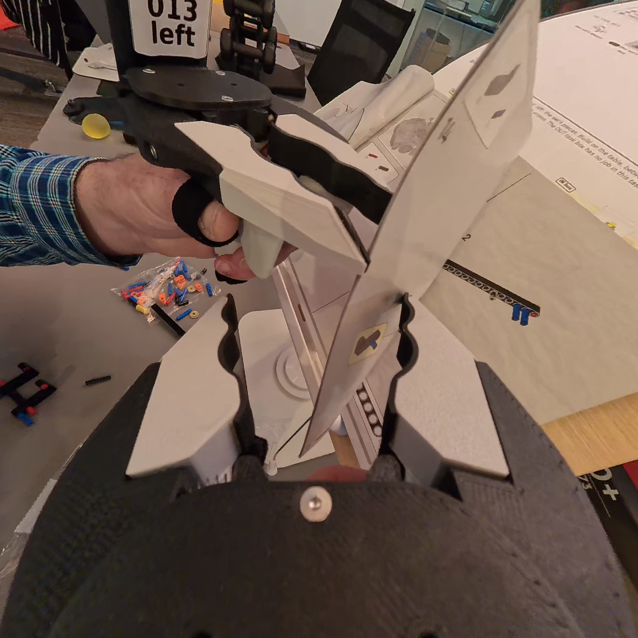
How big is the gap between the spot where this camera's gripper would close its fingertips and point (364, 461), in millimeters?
112

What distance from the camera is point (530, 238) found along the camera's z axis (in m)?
0.168

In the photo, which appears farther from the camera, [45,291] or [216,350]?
[45,291]

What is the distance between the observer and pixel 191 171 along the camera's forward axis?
109 mm

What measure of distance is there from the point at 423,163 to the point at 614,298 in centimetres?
13.8

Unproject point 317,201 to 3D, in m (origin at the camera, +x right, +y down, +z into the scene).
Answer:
(-0.001, -0.043, 0.098)

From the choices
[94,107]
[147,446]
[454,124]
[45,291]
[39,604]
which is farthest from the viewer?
[94,107]

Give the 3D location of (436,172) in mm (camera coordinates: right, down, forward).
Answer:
(43, -54, 99)

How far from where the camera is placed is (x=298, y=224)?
0.098 meters

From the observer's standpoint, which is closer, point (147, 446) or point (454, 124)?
point (147, 446)

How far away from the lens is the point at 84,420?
29.8cm

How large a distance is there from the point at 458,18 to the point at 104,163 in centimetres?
560.4

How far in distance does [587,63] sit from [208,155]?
0.306m

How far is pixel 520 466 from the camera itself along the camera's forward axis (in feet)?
0.195

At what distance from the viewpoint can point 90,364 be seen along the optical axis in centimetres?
33.2

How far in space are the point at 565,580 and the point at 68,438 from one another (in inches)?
15.81

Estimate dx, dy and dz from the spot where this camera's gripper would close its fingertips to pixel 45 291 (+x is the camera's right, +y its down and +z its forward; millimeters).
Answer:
(-376, -22, 215)

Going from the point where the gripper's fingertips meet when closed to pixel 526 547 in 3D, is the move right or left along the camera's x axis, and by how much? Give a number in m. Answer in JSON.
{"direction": "right", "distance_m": 0.036}

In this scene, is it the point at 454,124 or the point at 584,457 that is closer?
the point at 454,124

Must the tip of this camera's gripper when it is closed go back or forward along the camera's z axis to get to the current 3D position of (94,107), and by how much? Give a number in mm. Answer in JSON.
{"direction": "forward", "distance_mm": 484}

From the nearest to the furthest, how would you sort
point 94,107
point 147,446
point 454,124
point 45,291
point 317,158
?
point 147,446 < point 454,124 < point 317,158 < point 45,291 < point 94,107

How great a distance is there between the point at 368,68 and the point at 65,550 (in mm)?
1328

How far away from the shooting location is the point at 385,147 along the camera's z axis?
0.244 m

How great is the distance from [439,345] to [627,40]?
332 millimetres

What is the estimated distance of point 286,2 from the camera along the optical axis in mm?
3422

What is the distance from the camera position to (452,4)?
351.4 cm

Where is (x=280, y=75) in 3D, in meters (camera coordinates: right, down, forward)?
(-0.152, -0.971, 1.069)
